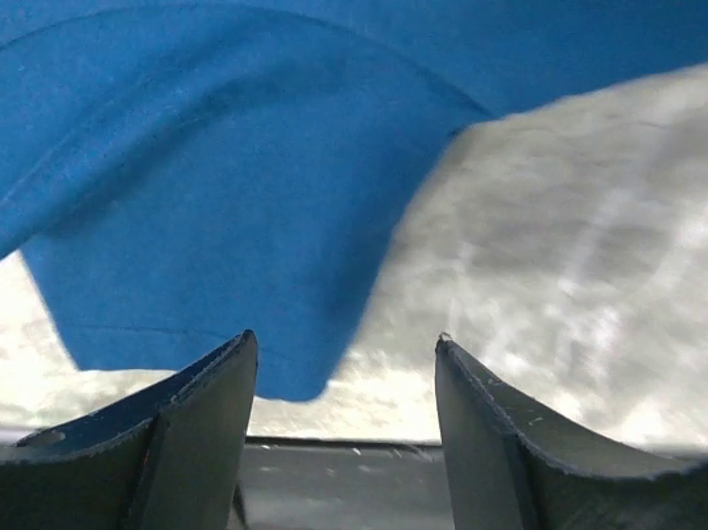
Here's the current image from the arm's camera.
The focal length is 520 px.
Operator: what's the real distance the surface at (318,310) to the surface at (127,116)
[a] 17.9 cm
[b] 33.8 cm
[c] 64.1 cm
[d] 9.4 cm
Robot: d
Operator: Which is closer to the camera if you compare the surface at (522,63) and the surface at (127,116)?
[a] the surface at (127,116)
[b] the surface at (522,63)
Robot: b
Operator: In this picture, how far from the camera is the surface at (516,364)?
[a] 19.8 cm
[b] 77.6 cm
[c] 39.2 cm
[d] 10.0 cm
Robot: a
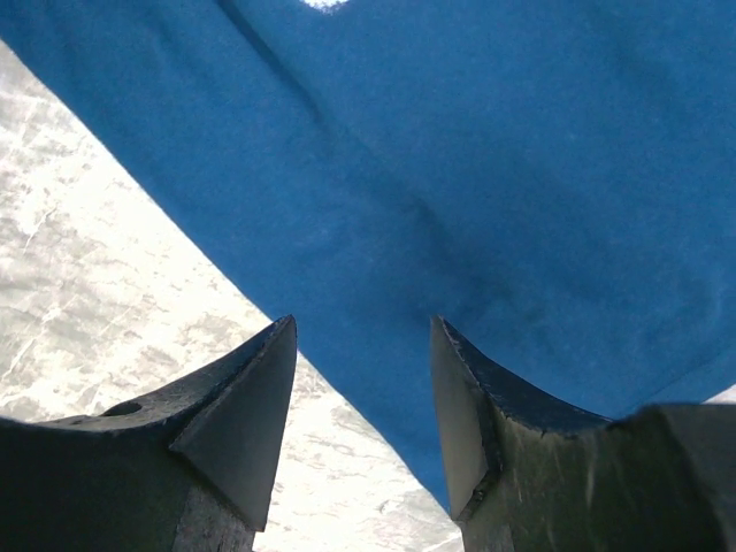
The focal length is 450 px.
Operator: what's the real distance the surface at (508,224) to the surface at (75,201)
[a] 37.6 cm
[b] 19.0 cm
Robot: b
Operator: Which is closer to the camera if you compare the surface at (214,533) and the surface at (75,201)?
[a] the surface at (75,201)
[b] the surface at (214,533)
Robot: b
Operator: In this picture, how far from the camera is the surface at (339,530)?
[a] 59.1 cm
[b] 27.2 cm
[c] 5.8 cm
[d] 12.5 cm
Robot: b
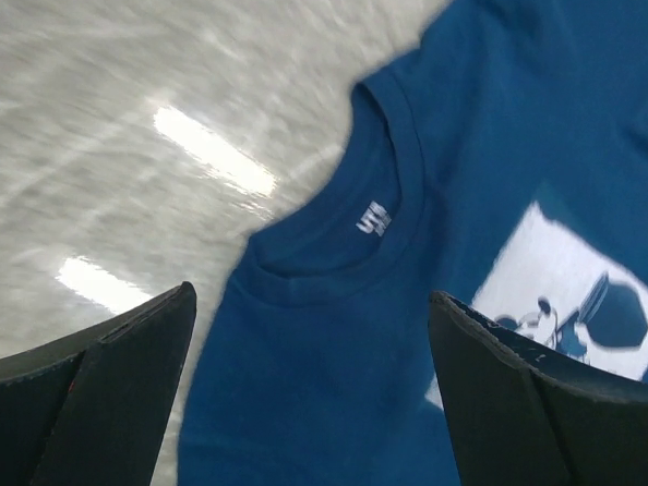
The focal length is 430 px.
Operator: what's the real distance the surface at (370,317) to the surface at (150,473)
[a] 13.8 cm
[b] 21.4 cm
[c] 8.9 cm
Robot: b
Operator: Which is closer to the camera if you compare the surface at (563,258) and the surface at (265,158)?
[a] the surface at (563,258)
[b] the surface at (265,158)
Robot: b
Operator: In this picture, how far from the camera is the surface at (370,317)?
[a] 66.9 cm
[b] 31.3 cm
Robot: b
